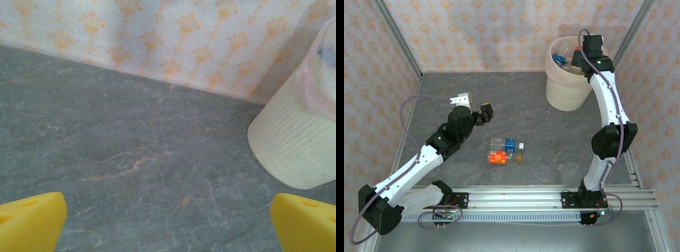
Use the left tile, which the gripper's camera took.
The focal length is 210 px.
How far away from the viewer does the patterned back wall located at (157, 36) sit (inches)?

Around 20.0 in

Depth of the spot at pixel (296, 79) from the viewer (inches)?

Around 15.8 in

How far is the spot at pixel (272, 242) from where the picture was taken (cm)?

Around 38.0 cm

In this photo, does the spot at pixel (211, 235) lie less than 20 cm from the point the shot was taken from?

Nope

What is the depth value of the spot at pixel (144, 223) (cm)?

Around 32.9 cm

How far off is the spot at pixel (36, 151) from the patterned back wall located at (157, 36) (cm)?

Around 36.7 cm

